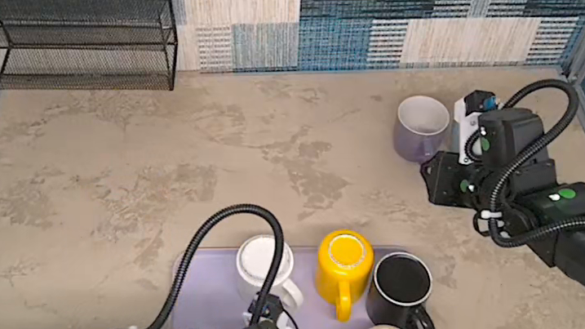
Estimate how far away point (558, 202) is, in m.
0.60
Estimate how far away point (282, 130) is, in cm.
115.1
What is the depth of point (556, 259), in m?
0.60
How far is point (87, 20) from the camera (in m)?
1.17
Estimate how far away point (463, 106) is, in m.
0.79
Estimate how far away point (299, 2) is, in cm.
115.1
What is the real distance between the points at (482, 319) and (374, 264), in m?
0.20
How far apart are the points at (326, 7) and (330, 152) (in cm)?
27.5
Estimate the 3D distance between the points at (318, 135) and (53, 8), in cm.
53.9
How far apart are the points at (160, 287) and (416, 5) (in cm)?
69.0
